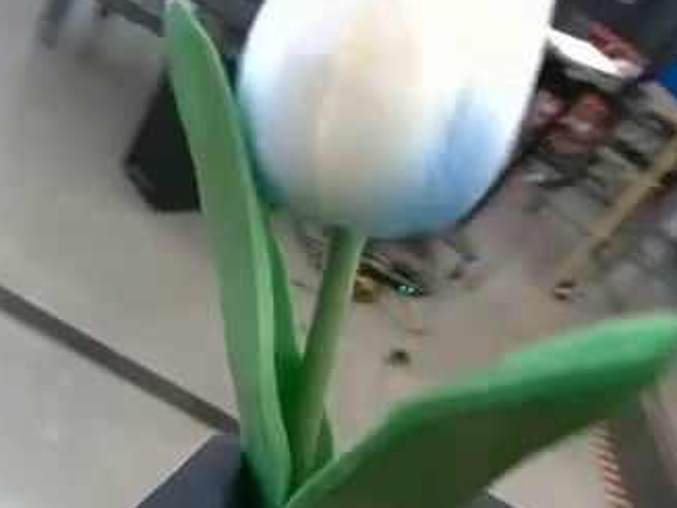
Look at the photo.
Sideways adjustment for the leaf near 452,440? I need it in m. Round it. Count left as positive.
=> -0.01
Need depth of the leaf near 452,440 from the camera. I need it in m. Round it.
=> 0.07
